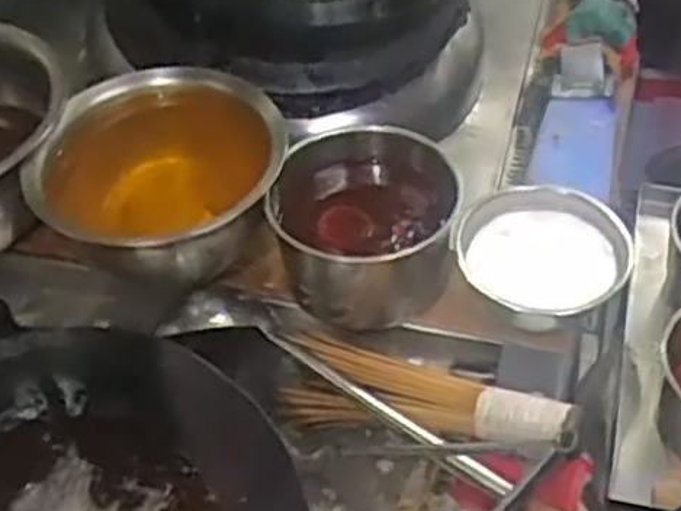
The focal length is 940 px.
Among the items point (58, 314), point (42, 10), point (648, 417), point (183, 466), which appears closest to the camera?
point (183, 466)

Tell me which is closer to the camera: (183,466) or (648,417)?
(183,466)

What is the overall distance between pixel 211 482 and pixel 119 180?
384mm

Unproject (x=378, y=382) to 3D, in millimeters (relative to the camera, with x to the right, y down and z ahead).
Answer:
(36, 121, 897)

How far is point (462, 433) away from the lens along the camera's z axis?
0.84 meters

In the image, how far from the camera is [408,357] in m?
1.00

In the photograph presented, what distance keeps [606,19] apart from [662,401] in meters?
0.49

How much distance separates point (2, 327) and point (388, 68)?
0.53 m

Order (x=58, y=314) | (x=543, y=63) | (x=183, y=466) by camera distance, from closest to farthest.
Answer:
(x=183, y=466)
(x=58, y=314)
(x=543, y=63)

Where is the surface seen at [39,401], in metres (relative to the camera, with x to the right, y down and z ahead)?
(-0.271, 0.131, 0.856)

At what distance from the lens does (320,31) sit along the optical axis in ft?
3.60

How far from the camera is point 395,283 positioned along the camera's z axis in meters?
1.00

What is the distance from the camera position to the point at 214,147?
1.01 meters

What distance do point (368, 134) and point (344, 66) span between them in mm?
178

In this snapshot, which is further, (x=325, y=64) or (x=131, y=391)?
(x=325, y=64)

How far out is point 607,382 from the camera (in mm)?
1118

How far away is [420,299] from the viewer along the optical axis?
3.302 ft

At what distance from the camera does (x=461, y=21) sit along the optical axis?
1.27 meters

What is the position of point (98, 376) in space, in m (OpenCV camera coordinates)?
(-0.215, 0.107, 0.839)

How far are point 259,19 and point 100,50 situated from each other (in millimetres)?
255

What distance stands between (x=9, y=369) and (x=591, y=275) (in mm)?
575

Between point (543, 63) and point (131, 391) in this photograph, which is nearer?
point (131, 391)

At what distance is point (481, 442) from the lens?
82.2cm
